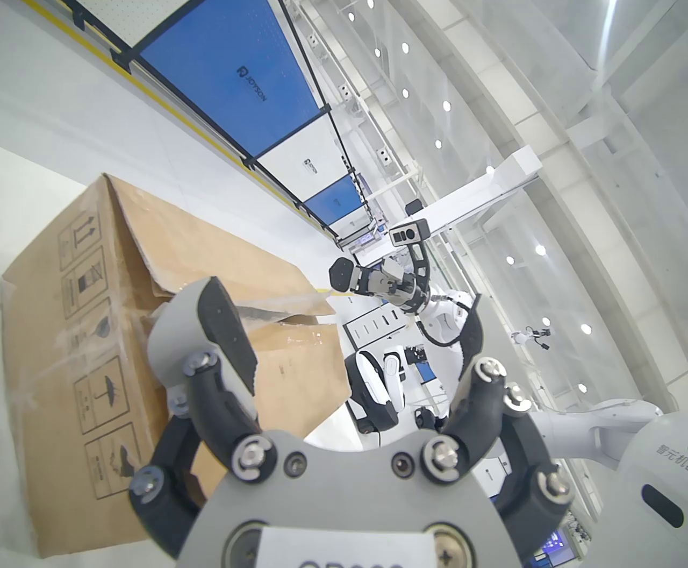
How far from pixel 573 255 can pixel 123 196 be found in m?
6.27

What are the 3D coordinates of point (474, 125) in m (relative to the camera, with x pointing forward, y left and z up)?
(5.243, -2.647, 3.343)

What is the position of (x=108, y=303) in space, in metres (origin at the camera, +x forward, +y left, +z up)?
(0.149, 0.147, -0.012)

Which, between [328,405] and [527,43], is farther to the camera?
[527,43]

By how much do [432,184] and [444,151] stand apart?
78.0 cm

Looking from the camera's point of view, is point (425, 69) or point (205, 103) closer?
point (205, 103)

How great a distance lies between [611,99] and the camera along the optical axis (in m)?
3.18

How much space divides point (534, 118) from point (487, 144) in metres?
0.95

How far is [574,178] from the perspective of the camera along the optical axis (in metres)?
4.16

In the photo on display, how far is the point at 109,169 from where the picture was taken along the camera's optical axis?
1.14 metres

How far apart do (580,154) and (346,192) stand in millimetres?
4002

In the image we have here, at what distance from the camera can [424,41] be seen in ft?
16.07

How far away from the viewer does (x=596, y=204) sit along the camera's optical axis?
4052 mm

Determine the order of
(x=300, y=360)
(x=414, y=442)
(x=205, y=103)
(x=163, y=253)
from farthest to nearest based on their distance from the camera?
1. (x=205, y=103)
2. (x=300, y=360)
3. (x=163, y=253)
4. (x=414, y=442)

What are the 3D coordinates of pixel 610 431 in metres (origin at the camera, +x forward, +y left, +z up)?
(0.431, -0.488, -0.273)

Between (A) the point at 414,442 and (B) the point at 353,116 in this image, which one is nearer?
(A) the point at 414,442

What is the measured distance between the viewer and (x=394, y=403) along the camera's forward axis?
2.21 metres

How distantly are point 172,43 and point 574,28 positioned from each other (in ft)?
16.27

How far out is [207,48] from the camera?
168.3 centimetres

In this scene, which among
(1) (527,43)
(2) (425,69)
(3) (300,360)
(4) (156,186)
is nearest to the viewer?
(3) (300,360)

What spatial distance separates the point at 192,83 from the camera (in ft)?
6.05

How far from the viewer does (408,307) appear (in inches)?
16.94

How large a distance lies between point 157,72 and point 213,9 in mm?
579
